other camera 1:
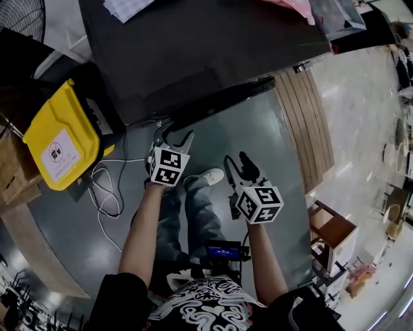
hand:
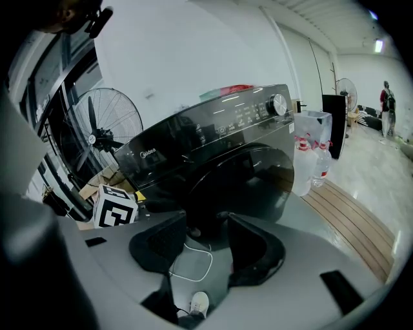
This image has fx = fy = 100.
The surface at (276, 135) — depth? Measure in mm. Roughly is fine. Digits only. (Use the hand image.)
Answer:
264
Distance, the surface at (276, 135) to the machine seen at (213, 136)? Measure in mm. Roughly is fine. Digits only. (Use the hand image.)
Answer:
210
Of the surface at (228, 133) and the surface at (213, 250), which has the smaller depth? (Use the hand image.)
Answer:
surface at (228, 133)
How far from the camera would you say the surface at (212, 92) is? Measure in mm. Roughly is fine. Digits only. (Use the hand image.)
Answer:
351
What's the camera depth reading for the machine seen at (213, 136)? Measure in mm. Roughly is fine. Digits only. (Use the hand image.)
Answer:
222
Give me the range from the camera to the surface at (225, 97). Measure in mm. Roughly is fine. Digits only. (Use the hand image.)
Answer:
193
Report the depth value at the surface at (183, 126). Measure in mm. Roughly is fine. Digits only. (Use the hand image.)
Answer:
201
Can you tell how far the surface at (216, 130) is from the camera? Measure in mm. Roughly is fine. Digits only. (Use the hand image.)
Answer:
219
